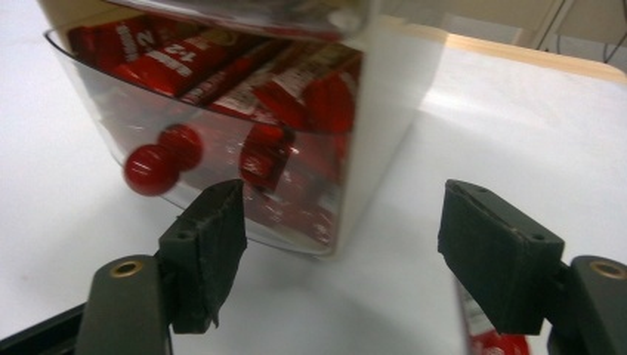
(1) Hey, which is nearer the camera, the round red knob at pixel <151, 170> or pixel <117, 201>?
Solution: the round red knob at pixel <151, 170>
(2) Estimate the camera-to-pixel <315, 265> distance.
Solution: 0.144 m
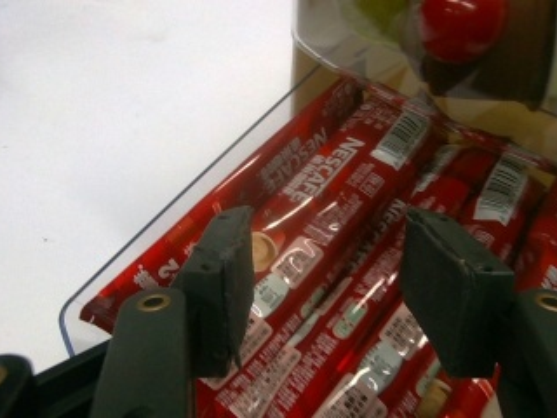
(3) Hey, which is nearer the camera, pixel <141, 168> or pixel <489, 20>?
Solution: pixel <489, 20>
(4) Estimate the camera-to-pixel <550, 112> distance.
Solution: 0.097 m
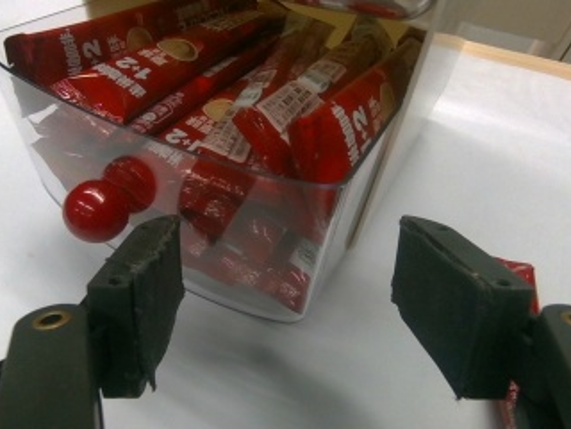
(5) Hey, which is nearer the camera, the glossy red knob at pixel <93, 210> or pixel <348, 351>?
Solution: the glossy red knob at pixel <93, 210>
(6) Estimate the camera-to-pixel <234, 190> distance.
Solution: 0.089 m
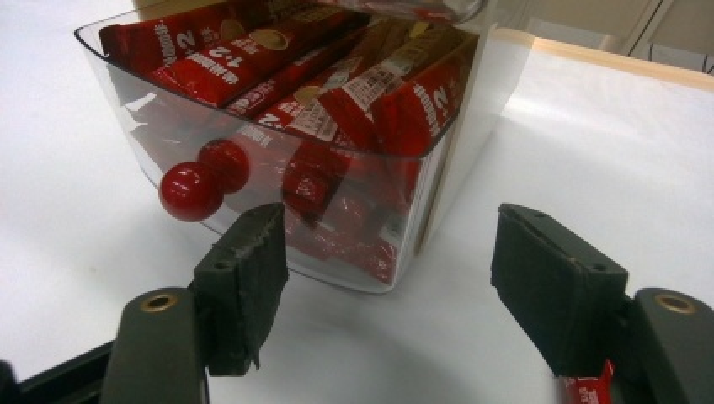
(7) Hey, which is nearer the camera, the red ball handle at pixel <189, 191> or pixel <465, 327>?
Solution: the red ball handle at pixel <189, 191>
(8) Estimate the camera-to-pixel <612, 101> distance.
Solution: 0.264 m
